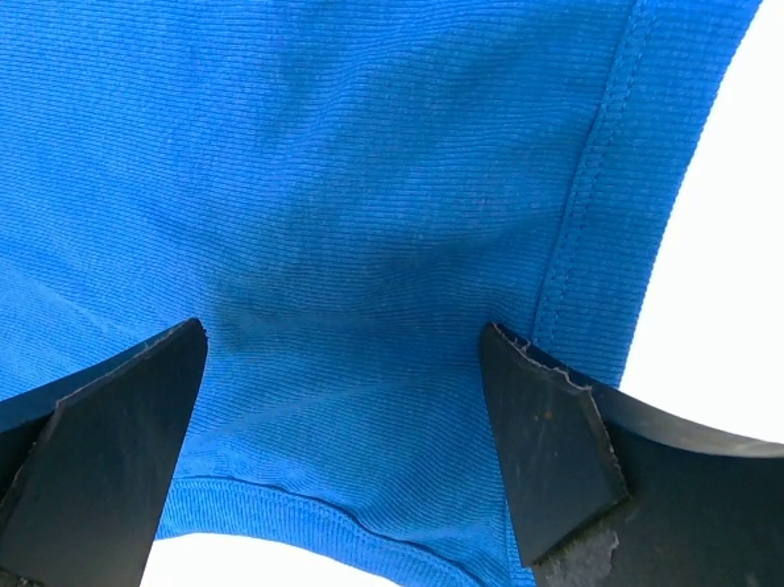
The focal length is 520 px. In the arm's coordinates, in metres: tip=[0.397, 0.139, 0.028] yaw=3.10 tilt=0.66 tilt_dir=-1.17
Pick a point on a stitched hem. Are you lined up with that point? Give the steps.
Stitched hem: pixel (601, 179)
Going straight down, the gripper lands at: (350, 326)
Offset right in the picture ≈ 0.064 m
Offset up in the picture ≈ 0.047 m
Picture right, in the arm's axes = (cos(yaw), sin(yaw)) = (cos(3.10), sin(3.10)) = (-0.999, 0.042)
Picture up, in the arm's axes = (-sin(yaw), cos(yaw)) = (-0.042, -0.999)
Move = offset right × picture right + offset up × picture up = 0.064 × (-0.999, 0.042) + 0.047 × (-0.042, -0.999) = (-0.066, -0.044) m
Goal = tip + move = (0.397, 0.139) + (-0.066, -0.044) = (0.331, 0.095) m
Length of the move = √((-0.066)² + (-0.044)²) = 0.079 m
Lined up (within 0.02 m)? 0.079 ≥ 0.02, so no
